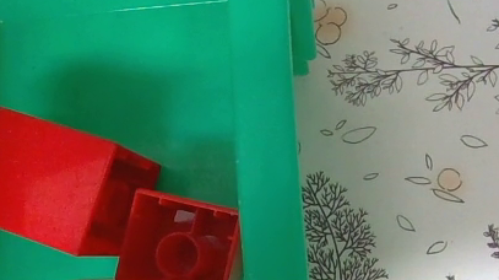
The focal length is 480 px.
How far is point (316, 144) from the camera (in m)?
0.16
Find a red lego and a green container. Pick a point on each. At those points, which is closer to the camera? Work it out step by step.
Red lego: pixel (54, 183), depth ≈ 12.6 cm
Green container: pixel (152, 32), depth ≈ 15.7 cm
Comparison: 12.6 < 15.7
Closer: red lego
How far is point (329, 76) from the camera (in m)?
0.16
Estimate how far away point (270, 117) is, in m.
0.08
